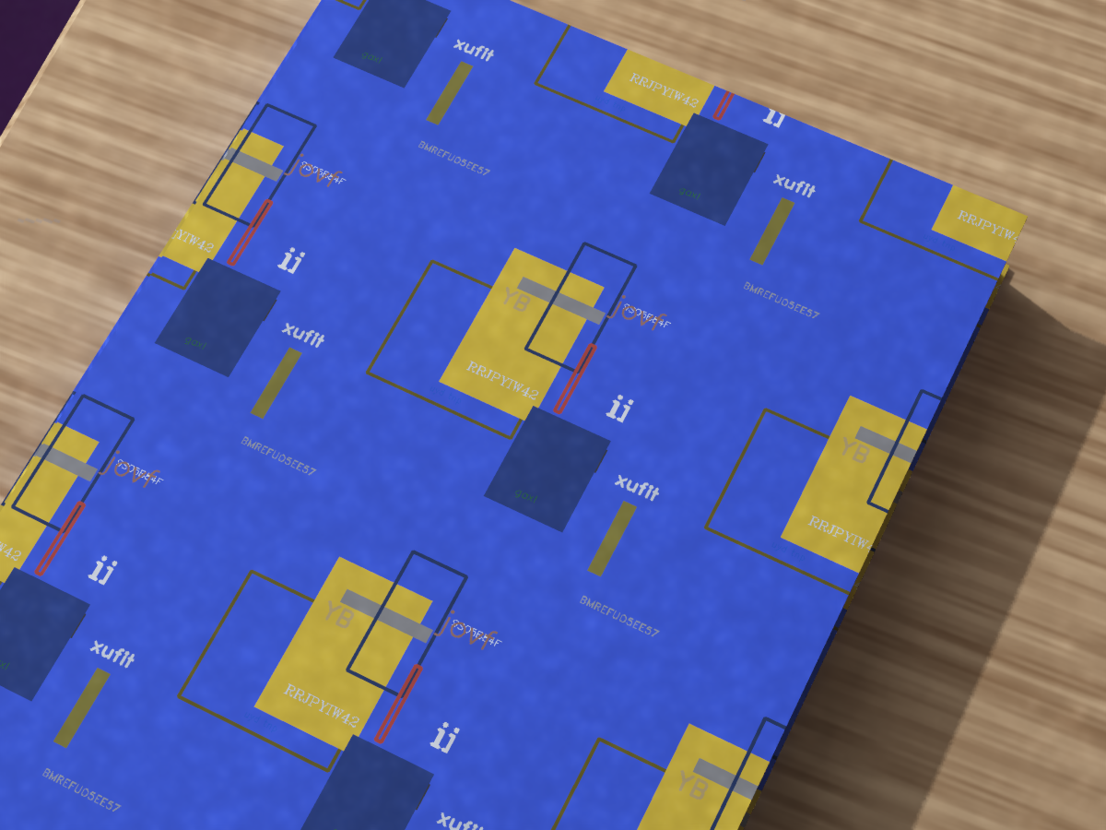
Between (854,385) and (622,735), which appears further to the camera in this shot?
(854,385)

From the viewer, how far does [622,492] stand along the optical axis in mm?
360

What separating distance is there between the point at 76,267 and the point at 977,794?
0.583 ft

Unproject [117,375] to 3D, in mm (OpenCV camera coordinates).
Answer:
(-71, -6, 370)

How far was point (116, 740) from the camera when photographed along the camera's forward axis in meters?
0.35

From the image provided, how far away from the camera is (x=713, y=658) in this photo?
349mm

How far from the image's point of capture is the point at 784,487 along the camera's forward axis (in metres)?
0.36

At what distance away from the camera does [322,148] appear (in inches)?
15.20

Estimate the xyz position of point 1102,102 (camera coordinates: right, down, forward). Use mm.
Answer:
(99, -56, 409)

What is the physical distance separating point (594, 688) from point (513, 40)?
0.383 feet

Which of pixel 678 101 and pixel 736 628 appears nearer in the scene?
pixel 736 628

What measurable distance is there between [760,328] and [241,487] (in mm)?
88

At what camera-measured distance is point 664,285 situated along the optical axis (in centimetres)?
37.5

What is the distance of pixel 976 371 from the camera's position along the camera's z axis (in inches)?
15.30

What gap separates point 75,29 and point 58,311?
0.188 feet

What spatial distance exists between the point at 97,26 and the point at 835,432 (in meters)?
0.16

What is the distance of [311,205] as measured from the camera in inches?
15.03

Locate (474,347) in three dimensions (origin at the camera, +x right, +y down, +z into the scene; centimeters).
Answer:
(-1.3, -1.1, 37.1)

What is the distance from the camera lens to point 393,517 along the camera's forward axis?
14.15 inches

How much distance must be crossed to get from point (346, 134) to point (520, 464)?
2.66 inches
